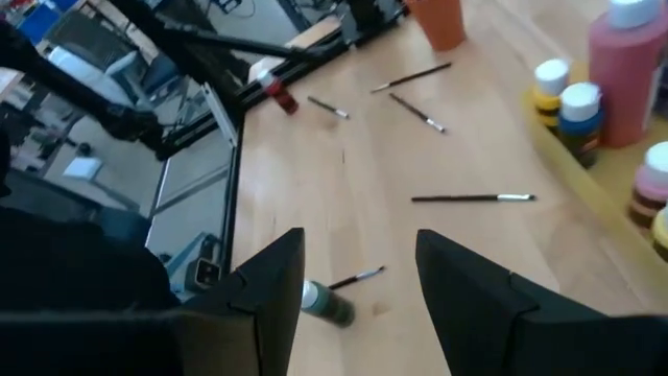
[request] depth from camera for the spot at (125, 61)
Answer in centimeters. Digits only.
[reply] 221.8
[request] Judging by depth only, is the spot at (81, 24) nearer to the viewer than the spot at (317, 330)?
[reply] Nope
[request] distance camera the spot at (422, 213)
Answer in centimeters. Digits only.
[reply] 42.5
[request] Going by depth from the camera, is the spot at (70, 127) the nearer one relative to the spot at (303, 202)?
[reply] Nope
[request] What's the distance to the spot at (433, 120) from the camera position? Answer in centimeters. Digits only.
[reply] 49.2
